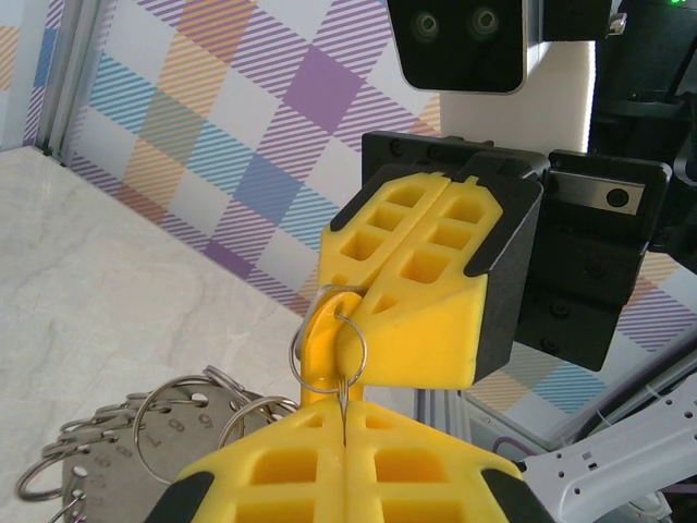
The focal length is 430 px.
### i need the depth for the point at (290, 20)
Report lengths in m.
0.570

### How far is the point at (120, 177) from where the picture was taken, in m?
0.716

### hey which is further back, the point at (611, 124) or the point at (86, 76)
point at (86, 76)

